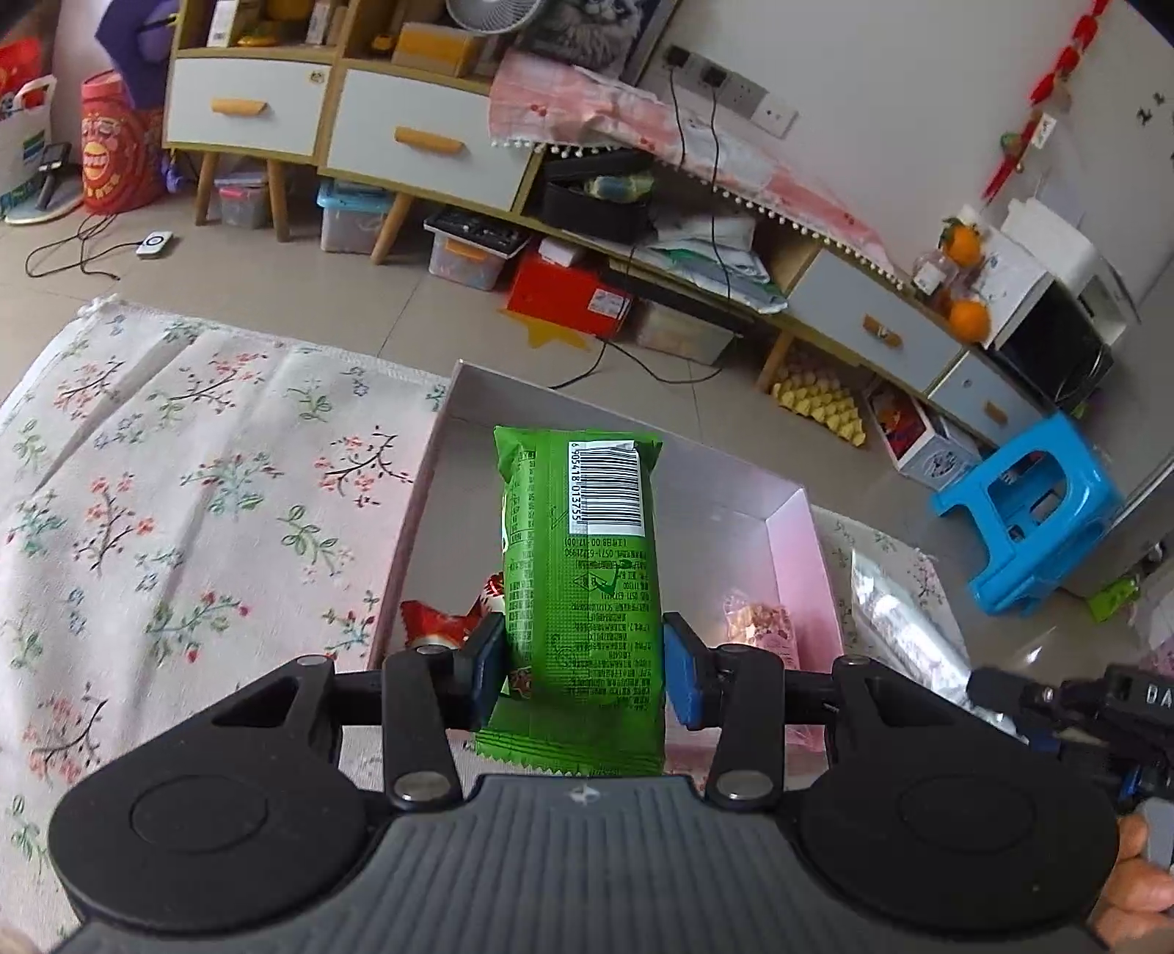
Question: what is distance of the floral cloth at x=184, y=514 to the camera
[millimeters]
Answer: Approximately 213 mm.

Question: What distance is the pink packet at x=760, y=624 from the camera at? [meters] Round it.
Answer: Approximately 0.28 m.

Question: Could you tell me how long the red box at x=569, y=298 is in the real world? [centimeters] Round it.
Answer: Approximately 22 cm.

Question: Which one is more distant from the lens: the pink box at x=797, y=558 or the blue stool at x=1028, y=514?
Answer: The blue stool.

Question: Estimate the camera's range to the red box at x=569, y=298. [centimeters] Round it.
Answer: Approximately 95 cm.

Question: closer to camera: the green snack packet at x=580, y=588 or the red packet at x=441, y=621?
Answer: The green snack packet.

